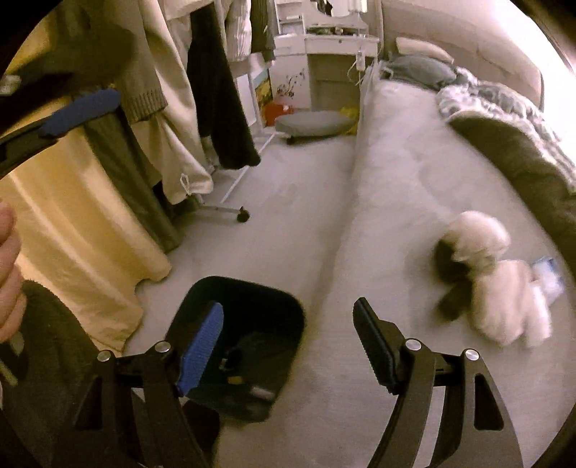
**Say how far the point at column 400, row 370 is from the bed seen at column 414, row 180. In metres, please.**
0.274 metres.

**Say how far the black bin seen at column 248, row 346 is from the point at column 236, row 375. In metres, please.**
0.089 metres.

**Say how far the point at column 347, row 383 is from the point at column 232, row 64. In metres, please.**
1.162 metres.

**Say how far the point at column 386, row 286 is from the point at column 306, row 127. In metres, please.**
1.195 metres.

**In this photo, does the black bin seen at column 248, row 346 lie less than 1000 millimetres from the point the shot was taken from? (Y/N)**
Y.

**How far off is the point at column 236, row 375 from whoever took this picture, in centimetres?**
47.8 centimetres.

